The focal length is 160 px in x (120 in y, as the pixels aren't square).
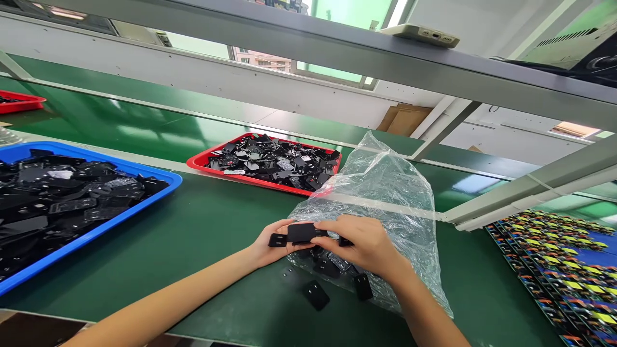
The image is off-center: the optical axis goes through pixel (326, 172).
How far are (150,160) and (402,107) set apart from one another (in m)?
2.345

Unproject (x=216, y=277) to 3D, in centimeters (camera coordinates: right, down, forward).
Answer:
(-18.1, 22.9, 25.7)

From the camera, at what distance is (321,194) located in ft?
1.465

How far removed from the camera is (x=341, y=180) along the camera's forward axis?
477 millimetres

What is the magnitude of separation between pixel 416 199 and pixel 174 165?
31.14 inches

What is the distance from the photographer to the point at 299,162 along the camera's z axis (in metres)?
0.512

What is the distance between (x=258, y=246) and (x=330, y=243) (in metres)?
0.171

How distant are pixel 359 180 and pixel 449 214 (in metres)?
0.353

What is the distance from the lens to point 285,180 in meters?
0.450

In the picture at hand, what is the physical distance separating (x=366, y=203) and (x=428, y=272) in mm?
233

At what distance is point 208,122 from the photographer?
2.551 meters

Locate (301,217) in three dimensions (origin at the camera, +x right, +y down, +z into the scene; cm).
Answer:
(-5.8, 14.0, 36.3)

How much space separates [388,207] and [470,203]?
0.804 ft

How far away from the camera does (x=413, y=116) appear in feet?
5.932

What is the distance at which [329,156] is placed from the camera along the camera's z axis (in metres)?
0.643

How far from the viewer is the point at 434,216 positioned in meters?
0.510

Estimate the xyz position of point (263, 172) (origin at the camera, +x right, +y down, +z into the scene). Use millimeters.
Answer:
(-189, 0, 468)

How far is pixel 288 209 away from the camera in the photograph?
462 millimetres
